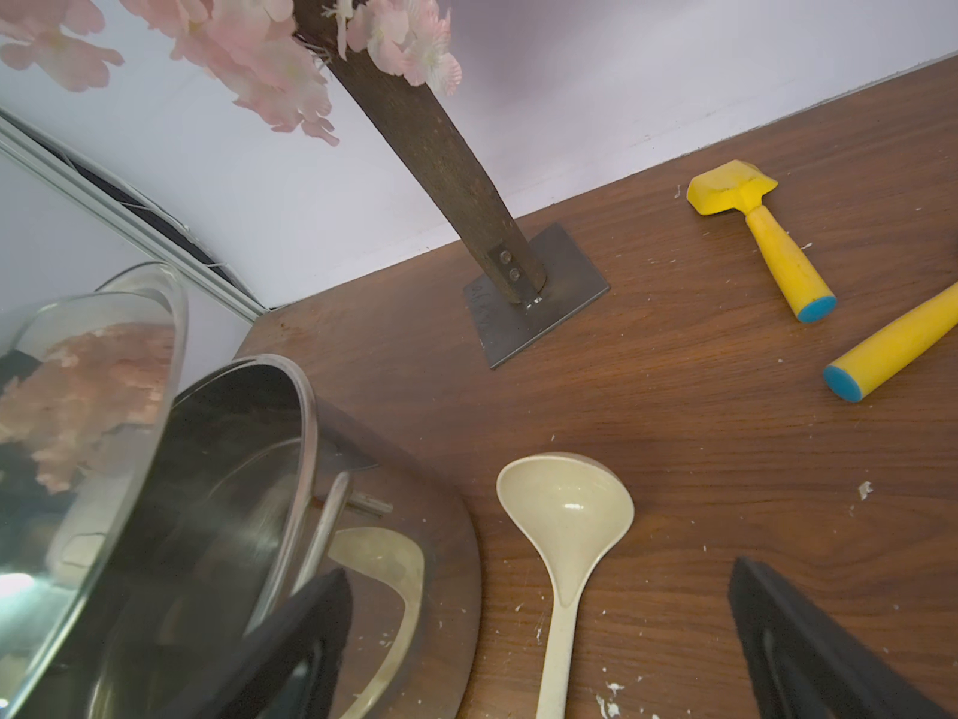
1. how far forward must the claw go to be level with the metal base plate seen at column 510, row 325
13.8 inches
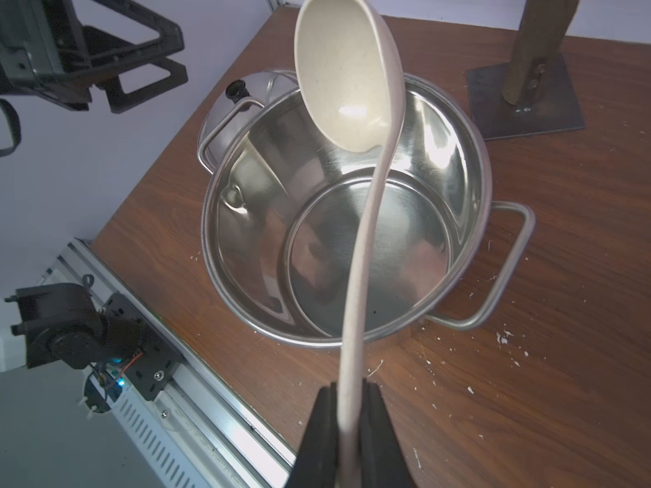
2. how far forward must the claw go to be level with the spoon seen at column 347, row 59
5.2 inches
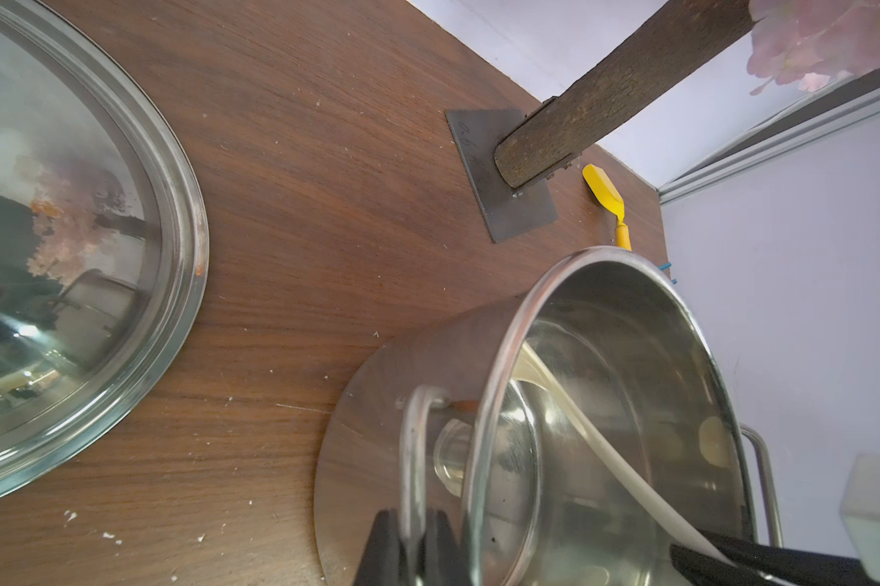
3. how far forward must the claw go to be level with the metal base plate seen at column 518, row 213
14.5 inches
